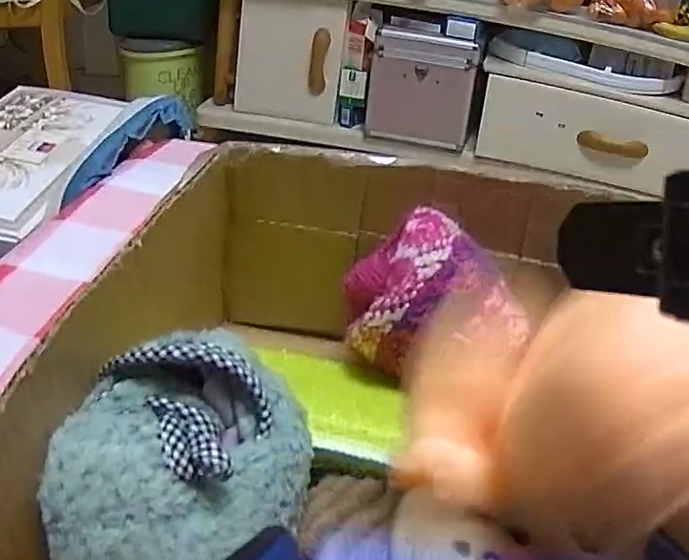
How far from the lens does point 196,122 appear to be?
1.657 m

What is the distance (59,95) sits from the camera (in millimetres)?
675

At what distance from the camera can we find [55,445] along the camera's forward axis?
0.636ft

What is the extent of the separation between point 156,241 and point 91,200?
0.258 meters

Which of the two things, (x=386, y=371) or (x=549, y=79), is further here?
(x=549, y=79)

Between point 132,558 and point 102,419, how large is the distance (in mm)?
42

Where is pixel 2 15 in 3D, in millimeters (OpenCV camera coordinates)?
(-795, -610, 1407)

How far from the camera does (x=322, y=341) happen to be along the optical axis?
0.362 m

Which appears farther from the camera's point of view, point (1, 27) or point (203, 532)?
point (1, 27)

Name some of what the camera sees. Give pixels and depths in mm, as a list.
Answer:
- open cardboard box [162, 267]: 273 mm
- checked bow [176, 458]: 196 mm

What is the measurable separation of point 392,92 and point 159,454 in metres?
1.301

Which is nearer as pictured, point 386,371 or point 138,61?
point 386,371

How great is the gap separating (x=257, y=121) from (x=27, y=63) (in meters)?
0.847

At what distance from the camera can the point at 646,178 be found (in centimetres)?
134.7

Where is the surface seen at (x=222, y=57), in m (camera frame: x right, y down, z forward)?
(-0.285, -0.499, 1.535)

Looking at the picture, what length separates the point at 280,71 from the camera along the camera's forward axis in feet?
4.902

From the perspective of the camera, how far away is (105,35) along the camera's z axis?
172.0 centimetres

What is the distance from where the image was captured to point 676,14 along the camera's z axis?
1.251 m
